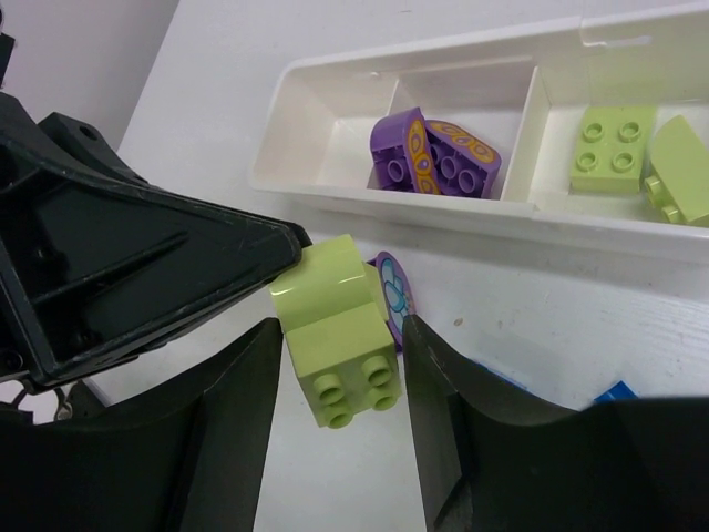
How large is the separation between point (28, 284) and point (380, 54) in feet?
0.732

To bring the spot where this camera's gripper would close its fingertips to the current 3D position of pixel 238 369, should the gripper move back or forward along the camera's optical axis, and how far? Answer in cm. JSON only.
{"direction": "back", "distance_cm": 5.1}

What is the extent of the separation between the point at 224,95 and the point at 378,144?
0.279 meters

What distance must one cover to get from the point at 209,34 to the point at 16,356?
1.643 feet

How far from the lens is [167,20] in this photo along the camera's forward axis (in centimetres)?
65.1

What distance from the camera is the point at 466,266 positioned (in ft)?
0.879

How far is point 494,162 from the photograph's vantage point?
0.233 metres

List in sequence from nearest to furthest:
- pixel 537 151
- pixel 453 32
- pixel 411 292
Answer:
pixel 537 151, pixel 411 292, pixel 453 32

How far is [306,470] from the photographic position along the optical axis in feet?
0.972

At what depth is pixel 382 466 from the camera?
0.267 meters

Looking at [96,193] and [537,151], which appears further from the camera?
[537,151]

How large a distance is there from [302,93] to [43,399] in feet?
1.518

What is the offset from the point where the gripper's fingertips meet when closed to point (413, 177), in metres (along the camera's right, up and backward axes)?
(0.038, 0.072, -0.103)

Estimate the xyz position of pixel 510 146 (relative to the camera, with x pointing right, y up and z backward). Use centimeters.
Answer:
(9.4, 7.5, -26.7)

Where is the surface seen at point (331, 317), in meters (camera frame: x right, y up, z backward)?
(-0.008, -0.016, -0.143)

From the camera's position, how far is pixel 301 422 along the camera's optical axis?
1.011ft

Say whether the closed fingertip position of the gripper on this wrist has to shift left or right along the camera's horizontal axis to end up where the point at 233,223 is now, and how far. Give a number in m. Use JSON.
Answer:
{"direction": "left", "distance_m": 0.033}

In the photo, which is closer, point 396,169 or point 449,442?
point 449,442

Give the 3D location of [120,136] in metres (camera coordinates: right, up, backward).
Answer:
(-0.351, 0.196, -0.644)

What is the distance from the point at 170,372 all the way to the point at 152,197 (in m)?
0.312

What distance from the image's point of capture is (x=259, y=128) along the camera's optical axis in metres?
0.419

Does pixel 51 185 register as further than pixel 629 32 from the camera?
No

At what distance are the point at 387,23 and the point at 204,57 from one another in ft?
0.860

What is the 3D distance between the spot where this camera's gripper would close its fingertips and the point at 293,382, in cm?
18.8

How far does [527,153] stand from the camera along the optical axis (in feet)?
0.781

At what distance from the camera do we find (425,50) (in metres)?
0.247

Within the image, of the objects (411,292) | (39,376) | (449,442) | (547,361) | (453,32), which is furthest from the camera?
(453,32)
